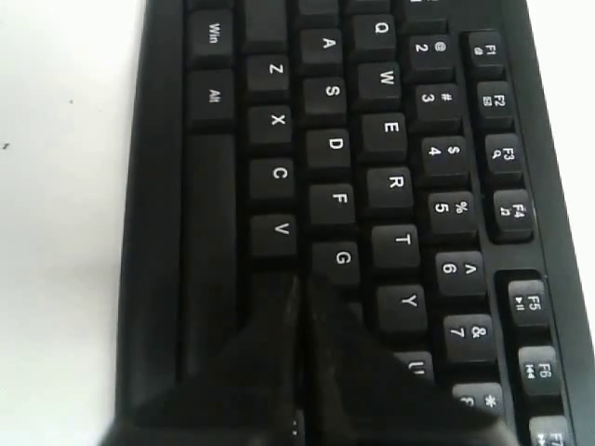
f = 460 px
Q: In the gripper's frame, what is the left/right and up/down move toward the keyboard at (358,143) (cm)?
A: 1.9 cm to the right / 4.0 cm up
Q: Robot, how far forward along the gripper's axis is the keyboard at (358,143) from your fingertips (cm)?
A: around 4.6 cm
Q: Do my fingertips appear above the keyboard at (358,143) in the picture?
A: no
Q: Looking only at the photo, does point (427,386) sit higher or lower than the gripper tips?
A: lower
